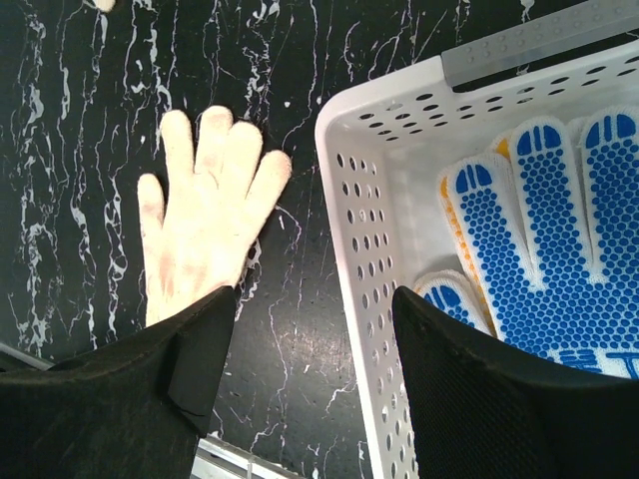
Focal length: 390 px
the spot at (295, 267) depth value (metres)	0.301
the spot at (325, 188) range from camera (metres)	0.194
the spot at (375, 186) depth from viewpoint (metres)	0.244
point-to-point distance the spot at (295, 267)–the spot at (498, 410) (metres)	0.243
